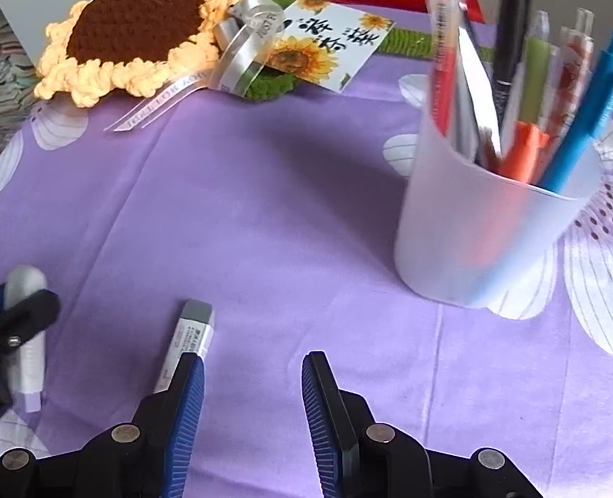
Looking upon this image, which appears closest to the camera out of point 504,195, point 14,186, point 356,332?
point 504,195

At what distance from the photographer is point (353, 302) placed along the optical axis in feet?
0.60

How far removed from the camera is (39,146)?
263mm

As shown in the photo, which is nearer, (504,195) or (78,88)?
(504,195)

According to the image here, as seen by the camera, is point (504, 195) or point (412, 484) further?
point (504, 195)

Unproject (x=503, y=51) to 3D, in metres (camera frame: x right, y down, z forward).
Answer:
(0.079, -0.076, 0.117)

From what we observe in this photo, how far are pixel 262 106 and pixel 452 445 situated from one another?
0.788 ft

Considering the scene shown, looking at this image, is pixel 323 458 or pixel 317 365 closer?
pixel 323 458

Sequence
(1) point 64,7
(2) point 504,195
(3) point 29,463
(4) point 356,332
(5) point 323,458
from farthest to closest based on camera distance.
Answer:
1. (1) point 64,7
2. (4) point 356,332
3. (2) point 504,195
4. (5) point 323,458
5. (3) point 29,463

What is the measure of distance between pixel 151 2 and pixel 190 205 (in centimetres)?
18.3

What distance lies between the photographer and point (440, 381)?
16.0cm

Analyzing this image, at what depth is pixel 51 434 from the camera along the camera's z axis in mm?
145

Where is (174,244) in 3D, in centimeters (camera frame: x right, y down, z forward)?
(-7.4, -0.3, 20.2)

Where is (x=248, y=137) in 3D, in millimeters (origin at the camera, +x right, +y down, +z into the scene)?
(-37, -75, 242)

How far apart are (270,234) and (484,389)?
0.449ft

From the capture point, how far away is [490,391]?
156mm

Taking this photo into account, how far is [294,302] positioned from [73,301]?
0.13m

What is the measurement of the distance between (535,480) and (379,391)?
9.6 centimetres

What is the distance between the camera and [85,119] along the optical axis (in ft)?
0.89

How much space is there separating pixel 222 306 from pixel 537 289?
0.17 metres

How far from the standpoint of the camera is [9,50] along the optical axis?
0.63m

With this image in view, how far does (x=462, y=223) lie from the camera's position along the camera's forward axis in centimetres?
12.7

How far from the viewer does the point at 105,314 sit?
0.18m
